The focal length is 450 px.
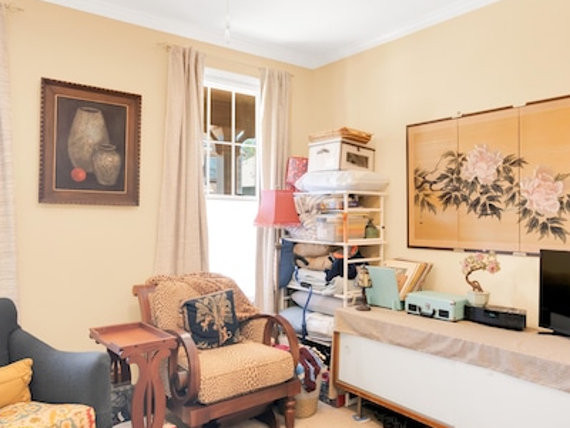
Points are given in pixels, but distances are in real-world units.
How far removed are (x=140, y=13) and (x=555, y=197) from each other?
2899mm

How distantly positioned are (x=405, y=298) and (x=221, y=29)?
2.41 metres

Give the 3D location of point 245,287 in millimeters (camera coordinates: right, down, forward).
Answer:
(-340, 618, 3778)

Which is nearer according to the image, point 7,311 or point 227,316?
point 7,311

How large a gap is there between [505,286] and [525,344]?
1.96 feet

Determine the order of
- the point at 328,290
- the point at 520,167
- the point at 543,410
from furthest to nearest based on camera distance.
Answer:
1. the point at 328,290
2. the point at 520,167
3. the point at 543,410

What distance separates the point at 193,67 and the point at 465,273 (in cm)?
237

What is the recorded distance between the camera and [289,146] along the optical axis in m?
3.97

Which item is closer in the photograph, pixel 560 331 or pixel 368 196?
pixel 560 331

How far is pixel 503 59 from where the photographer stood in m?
2.89

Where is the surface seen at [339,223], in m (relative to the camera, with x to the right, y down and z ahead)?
(0.39, 0.07, 3.35)

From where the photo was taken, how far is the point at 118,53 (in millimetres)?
3061

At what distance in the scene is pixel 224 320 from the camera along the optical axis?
2908 mm

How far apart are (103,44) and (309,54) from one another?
6.01 ft

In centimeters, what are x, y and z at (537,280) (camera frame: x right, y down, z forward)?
(146, 39, 274)

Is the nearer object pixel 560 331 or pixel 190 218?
pixel 560 331

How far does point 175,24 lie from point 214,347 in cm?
232

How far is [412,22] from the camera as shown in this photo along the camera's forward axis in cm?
331

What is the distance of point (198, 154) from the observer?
3.33 meters

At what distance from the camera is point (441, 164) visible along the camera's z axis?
319 cm

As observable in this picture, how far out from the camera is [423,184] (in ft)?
10.8

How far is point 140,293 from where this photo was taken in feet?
9.27

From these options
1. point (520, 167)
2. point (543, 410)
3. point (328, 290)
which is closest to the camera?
point (543, 410)
